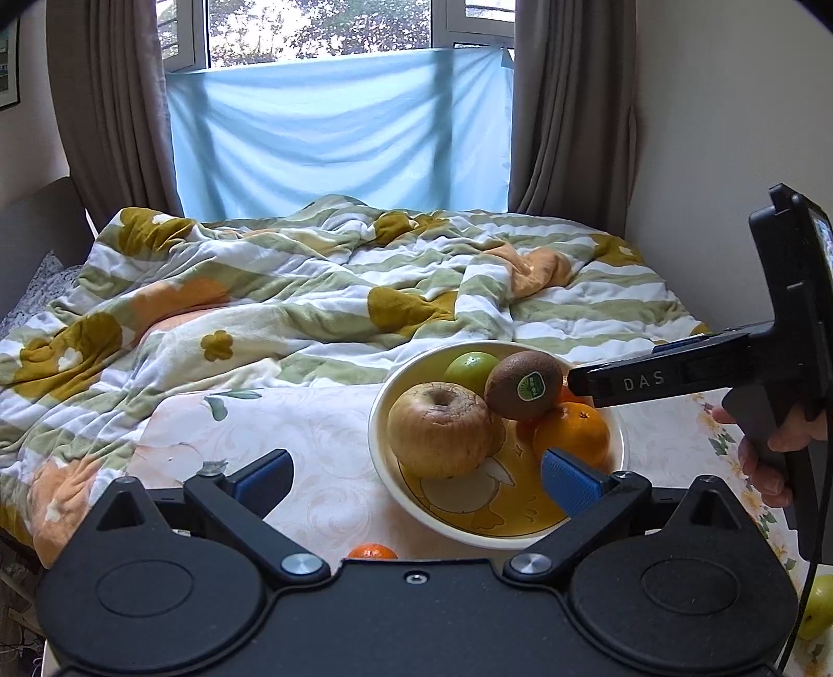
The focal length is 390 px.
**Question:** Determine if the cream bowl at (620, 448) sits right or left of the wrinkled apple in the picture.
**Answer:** right

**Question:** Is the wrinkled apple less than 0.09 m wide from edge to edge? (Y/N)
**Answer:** Y

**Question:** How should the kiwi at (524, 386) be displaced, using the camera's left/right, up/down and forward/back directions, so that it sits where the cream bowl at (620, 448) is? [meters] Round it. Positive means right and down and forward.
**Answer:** +0.08, +0.05, +0.01

